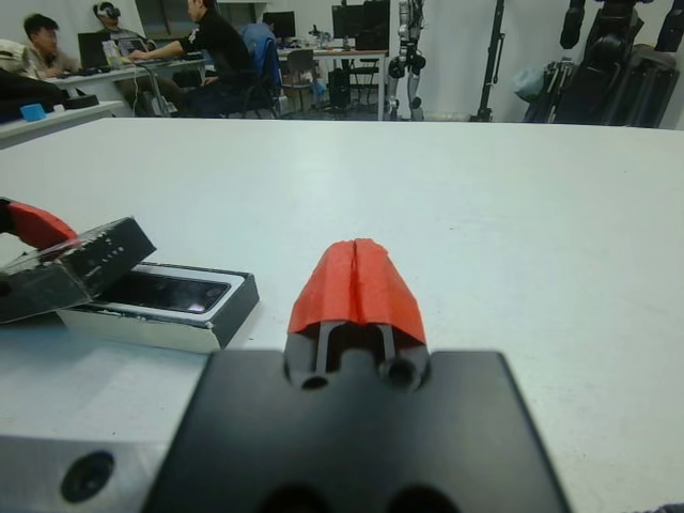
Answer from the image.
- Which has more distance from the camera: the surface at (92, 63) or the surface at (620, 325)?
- Looking at the surface at (620, 325) and the surface at (92, 63), the one further back is the surface at (92, 63).
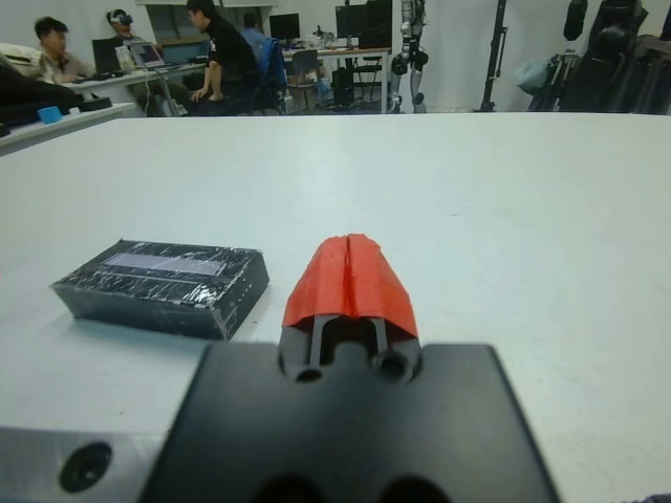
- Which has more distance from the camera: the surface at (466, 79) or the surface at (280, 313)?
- Looking at the surface at (280, 313) and the surface at (466, 79), the one further back is the surface at (466, 79).
